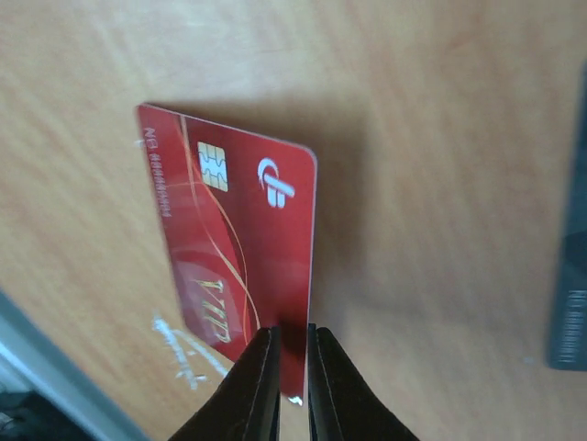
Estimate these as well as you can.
Can you see if the red card at (x=235, y=190) is left of the fingertips? Reply YES or NO.
YES
What's the gripper-frame vertical offset between the gripper's line and the red card at (x=235, y=190), in meters?
0.041m up
Along the approach axis only, how far from the fingertips to the red card at (x=235, y=190), in meters?
0.007m
